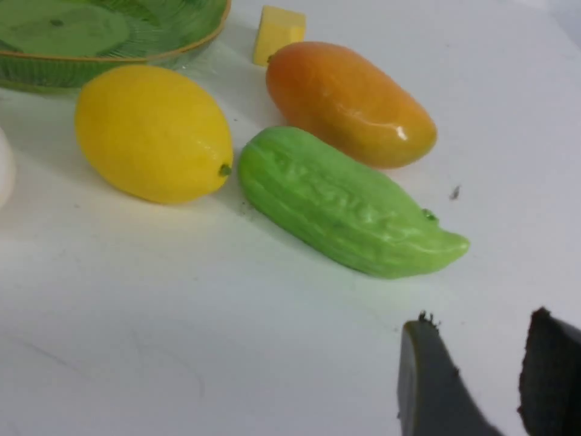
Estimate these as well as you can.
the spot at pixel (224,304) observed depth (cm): 25.6
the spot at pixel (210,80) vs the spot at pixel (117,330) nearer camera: spot at pixel (117,330)
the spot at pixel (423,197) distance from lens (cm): 36.2
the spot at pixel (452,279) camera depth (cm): 31.1
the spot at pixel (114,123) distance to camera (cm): 25.5
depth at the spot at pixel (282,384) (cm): 23.3
